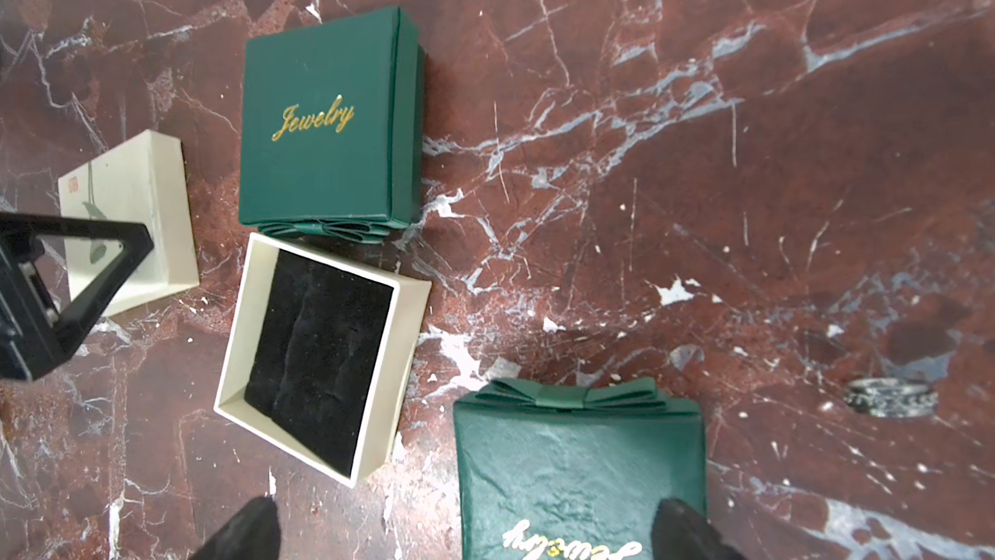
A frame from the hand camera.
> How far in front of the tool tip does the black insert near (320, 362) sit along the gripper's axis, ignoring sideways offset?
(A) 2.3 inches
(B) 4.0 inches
B
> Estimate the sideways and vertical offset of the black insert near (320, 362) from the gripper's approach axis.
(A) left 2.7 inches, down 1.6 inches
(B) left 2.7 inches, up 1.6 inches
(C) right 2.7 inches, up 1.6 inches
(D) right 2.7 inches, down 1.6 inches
A
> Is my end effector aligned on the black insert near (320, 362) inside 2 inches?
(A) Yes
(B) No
B
